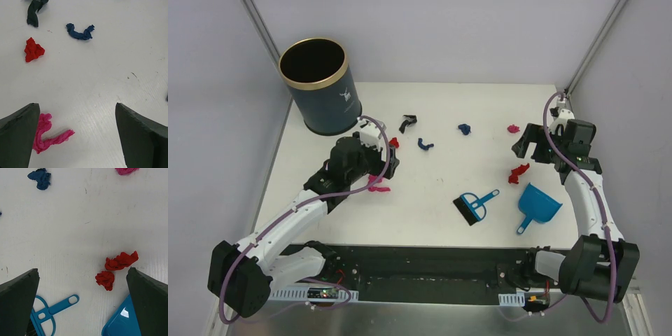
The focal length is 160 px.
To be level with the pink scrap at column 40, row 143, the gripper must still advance 2.0 centimetres.
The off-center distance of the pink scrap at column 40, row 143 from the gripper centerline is 7.2 centimetres to the left.
